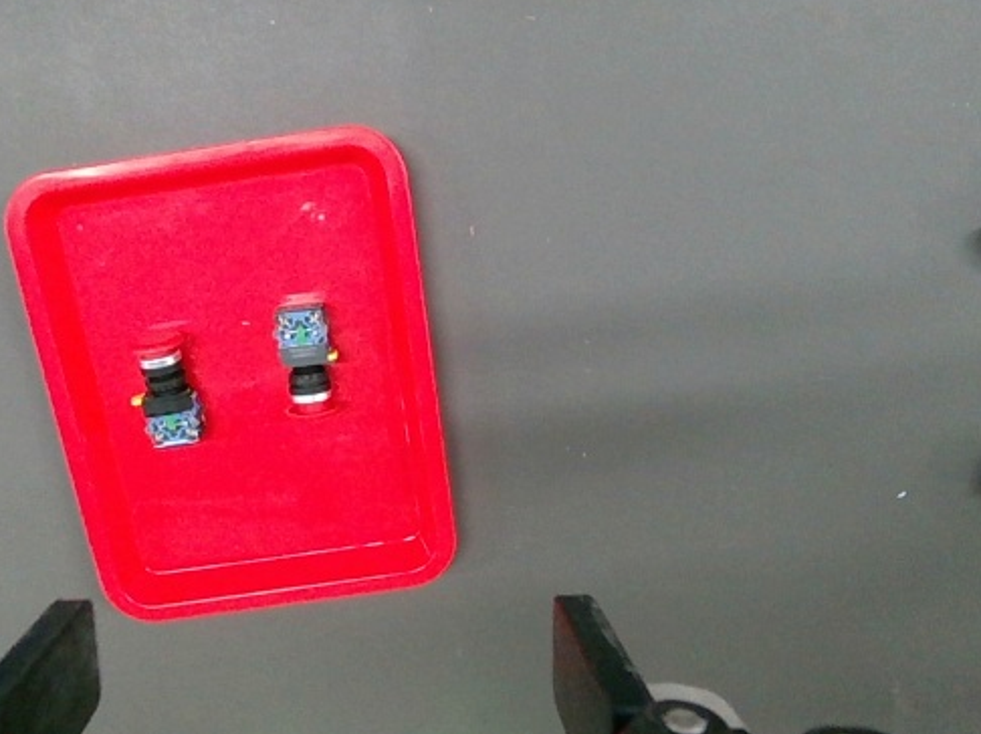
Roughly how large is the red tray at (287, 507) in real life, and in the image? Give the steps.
Actual span ≈ 33.4 cm
Edges: (198, 149), (268, 603)
Apparent span = √((268 − 198)² + (603 − 149)²) = 459 px
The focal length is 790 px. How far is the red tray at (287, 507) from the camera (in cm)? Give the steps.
Distance = focal length × actual span ÷ apparent span = 790 × 33.4 ÷ 459 = 57.5 cm
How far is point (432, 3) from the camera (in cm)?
50.1
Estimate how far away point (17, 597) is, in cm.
60.8
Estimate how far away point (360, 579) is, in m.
0.588
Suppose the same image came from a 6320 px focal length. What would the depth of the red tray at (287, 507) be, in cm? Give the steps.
Distance = focal length × actual span ÷ apparent span = 6320 × 33.4 ÷ 459 = 459.9 cm
